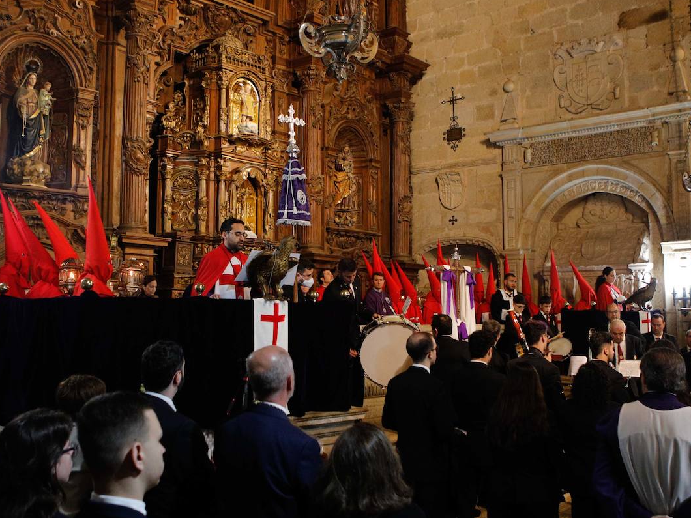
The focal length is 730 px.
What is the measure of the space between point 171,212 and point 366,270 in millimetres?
4320

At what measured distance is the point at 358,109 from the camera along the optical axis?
1524 centimetres

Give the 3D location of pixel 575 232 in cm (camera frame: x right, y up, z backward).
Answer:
(460, 53, -1455)

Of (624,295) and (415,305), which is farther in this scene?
(624,295)

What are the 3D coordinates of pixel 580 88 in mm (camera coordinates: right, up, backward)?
(4512, 3267, -13934)

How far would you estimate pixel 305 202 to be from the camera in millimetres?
10136

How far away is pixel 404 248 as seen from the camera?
15.6 m

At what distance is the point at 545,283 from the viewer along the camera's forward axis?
14.5 metres

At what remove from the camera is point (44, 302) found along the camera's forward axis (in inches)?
225

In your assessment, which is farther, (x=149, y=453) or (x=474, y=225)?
(x=474, y=225)

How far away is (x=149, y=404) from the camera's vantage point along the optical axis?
2.02 meters

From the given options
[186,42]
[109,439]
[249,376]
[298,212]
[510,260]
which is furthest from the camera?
[510,260]

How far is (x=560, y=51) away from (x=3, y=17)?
9.87 metres

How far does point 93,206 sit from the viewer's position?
711cm

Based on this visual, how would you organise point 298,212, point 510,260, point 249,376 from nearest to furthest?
point 249,376 → point 298,212 → point 510,260

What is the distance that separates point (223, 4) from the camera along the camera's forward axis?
12.4m

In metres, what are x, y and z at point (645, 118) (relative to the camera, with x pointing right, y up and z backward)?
(5.37, 2.51, -12.98)

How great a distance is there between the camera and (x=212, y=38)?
490 inches

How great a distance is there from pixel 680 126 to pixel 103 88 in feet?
31.6

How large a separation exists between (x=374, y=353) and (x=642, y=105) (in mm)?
9154

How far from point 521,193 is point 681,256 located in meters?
3.38

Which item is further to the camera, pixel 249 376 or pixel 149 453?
pixel 249 376

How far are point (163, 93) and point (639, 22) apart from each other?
28.5 feet
